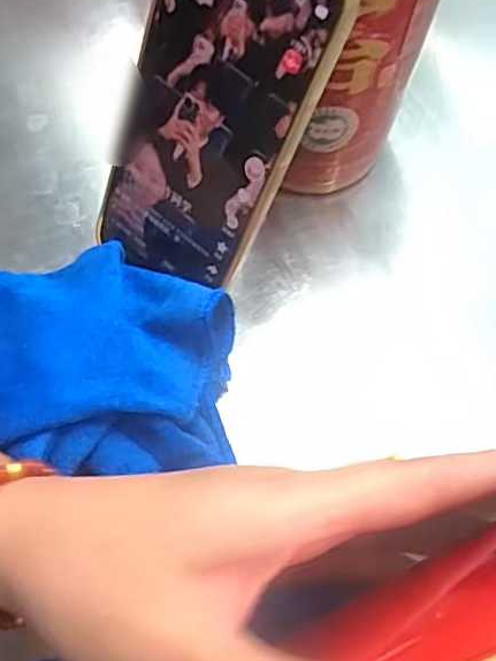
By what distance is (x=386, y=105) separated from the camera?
0.982 ft

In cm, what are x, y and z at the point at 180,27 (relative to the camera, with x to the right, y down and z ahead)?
(-2.7, -11.4, 25.6)

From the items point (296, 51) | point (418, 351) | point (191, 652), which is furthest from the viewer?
point (418, 351)

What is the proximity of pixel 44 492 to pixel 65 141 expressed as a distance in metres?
0.23

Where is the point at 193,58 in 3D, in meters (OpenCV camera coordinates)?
(-0.022, -0.103, 0.256)

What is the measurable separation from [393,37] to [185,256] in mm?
118

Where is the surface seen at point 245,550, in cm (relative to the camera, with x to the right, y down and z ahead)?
(-0.1, 5.7, 16.5)

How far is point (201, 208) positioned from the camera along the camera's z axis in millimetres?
281

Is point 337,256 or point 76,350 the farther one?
point 337,256

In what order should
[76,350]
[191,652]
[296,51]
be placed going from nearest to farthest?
[191,652], [296,51], [76,350]

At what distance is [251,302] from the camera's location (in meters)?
0.33

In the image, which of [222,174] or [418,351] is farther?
[418,351]

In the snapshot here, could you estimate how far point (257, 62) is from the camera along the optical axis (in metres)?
0.24

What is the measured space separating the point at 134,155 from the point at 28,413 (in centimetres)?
12.3

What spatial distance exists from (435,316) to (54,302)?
0.581 ft

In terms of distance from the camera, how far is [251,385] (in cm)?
31.1

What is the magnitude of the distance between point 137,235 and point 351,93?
0.11 m

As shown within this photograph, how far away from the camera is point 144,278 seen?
303 millimetres

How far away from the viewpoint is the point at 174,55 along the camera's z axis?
0.26 metres

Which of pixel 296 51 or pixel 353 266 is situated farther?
pixel 353 266

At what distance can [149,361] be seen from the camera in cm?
26.8

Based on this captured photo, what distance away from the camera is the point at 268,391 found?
1.025 feet

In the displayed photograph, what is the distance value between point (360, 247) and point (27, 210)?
0.575 feet
